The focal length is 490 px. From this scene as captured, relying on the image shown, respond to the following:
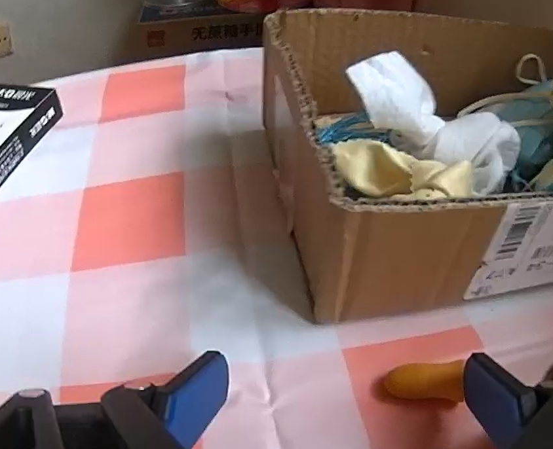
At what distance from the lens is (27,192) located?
245mm

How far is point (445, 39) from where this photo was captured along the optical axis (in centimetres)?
24.0

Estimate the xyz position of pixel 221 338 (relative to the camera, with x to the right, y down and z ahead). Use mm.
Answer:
(-22, 43, 183)

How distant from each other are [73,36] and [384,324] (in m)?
1.12

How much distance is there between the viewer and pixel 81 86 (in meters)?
0.31

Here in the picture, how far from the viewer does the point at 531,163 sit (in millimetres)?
219

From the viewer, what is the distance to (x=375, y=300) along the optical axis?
174 millimetres

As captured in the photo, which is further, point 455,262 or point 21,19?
point 21,19

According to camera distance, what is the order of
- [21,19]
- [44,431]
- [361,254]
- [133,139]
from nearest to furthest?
[44,431] → [361,254] → [133,139] → [21,19]

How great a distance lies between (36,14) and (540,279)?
3.839 feet

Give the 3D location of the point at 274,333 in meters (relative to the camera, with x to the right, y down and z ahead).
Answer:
(-0.001, 0.041, 0.184)

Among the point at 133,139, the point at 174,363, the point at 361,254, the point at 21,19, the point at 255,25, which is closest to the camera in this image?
the point at 361,254

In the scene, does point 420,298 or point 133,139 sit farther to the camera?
point 133,139

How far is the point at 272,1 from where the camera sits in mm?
869

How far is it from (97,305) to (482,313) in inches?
6.34

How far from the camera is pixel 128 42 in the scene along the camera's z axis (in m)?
1.08

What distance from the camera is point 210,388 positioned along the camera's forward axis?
12.8cm

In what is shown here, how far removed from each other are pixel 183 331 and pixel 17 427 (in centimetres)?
10.3

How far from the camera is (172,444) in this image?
0.252ft

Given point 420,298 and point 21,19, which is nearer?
point 420,298

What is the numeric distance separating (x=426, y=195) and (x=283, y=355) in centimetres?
7.9

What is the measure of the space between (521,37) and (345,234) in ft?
0.63

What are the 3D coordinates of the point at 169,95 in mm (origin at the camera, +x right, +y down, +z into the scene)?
(-70, -82, 301)
